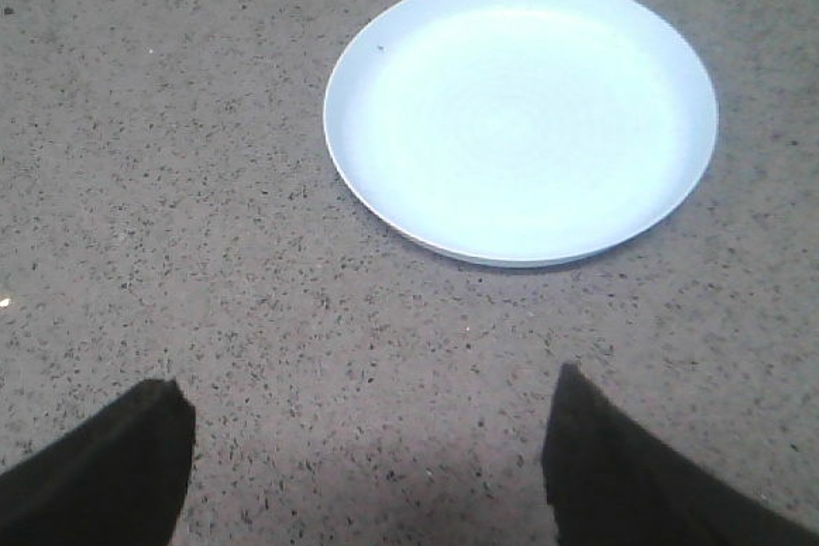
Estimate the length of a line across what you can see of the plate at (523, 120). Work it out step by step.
True span ≈ 18.0 cm
Edge pixels: (324, 120), (716, 120)
Apparent span = 716 − 324 = 392 px
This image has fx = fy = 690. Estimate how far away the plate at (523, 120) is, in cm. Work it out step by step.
Distance from the camera = focal length × true span ÷ apparent span = 690 × 18.0 ÷ 392 = 31.7 cm
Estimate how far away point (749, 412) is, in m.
0.263
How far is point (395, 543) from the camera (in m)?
0.251
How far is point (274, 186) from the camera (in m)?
0.344
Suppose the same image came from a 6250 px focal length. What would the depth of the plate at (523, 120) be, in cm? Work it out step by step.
Distance from the camera = focal length × true span ÷ apparent span = 6250 × 18.0 ÷ 392 = 287.0 cm
